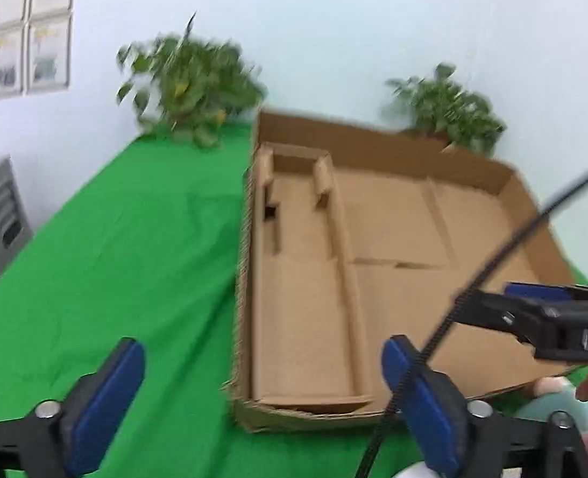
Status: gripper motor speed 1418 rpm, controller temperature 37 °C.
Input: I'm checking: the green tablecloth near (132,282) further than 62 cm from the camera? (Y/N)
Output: N
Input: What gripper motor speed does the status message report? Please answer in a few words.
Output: 1418 rpm
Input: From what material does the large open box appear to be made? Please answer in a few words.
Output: Brown cardboard
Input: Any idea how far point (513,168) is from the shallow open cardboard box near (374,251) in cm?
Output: 35.6 cm
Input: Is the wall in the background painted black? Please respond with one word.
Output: No
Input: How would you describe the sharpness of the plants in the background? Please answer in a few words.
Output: Soft and slightly blurred
